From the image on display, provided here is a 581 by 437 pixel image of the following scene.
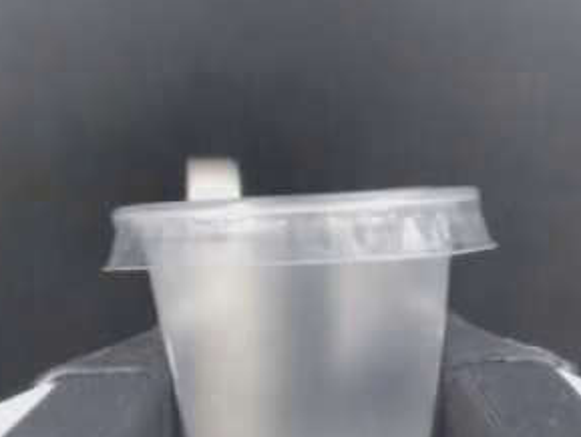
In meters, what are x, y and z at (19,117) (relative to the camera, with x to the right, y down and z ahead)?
(-0.049, -0.018, 0.234)

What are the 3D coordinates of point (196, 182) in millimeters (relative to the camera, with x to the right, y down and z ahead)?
(-17, -6, 228)

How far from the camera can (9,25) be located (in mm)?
239

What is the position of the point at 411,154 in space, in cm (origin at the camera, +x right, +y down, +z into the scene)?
(2.2, -1.2, 23.0)

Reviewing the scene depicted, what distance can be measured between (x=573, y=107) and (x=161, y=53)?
7.6 centimetres

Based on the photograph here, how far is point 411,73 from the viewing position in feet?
0.772

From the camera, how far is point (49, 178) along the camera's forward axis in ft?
0.757

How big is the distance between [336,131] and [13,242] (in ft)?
0.199

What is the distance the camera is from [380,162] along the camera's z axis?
23.0 centimetres

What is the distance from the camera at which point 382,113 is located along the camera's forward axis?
0.764ft

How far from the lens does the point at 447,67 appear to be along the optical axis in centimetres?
23.6

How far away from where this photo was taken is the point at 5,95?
9.26 inches

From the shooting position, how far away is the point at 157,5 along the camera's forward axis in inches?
9.44

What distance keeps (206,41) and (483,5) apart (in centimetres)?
5.2

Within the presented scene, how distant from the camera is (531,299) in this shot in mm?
222
